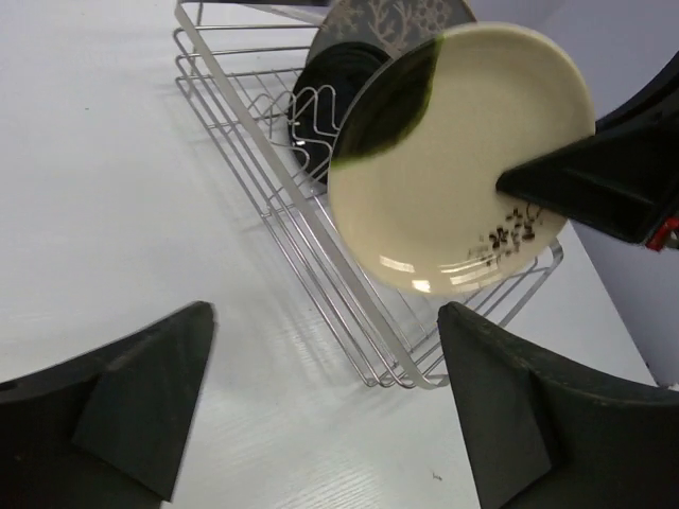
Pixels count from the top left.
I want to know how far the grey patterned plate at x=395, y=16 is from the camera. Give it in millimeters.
around 421 millimeters
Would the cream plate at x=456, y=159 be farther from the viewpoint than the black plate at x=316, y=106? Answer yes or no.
no
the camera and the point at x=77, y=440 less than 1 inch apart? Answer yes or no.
no
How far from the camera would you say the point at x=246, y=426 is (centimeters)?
around 33.6 centimeters
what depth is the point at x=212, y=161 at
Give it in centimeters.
around 42.3 centimeters
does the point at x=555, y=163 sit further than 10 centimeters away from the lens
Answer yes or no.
yes
